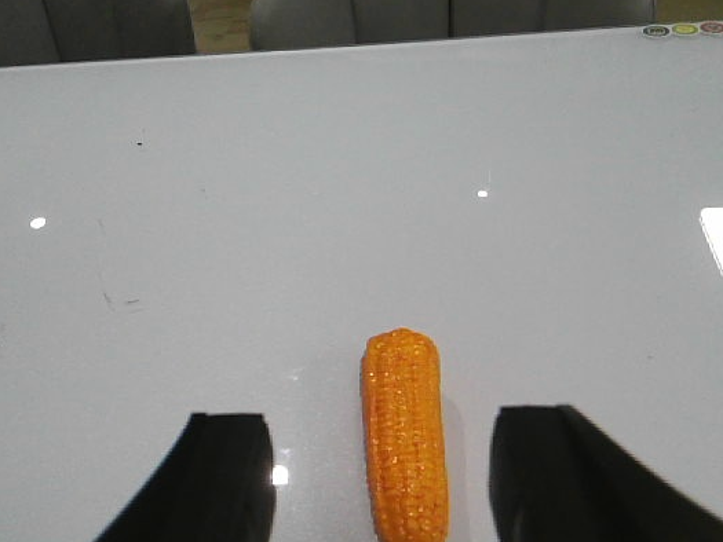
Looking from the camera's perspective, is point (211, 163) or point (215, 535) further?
point (211, 163)

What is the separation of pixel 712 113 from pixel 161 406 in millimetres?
526

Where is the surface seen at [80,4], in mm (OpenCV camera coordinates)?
(-424, -402, 1039)

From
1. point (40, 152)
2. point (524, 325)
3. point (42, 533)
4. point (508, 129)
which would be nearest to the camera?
point (42, 533)

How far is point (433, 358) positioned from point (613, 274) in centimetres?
16.8

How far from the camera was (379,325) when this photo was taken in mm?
457

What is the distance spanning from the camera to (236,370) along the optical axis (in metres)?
0.439

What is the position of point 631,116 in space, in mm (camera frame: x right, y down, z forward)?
(245, -140, 618)

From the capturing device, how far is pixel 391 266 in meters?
0.500

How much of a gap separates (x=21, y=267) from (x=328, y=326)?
0.849 ft

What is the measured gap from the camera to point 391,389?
363mm

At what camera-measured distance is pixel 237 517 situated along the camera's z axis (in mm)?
85

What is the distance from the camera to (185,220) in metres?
0.562

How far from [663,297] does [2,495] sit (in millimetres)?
422

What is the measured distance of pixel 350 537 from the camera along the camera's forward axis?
349mm

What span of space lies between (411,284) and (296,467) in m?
0.160

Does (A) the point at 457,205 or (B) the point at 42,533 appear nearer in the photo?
(B) the point at 42,533

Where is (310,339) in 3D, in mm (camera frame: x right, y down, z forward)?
(-34, 46, 453)

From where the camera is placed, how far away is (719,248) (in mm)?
481

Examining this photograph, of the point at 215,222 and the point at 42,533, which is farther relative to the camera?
the point at 215,222

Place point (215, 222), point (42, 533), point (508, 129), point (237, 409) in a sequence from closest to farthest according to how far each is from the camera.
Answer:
point (42, 533), point (237, 409), point (215, 222), point (508, 129)

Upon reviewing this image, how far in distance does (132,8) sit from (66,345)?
68.7 cm

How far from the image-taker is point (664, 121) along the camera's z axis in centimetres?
60.7
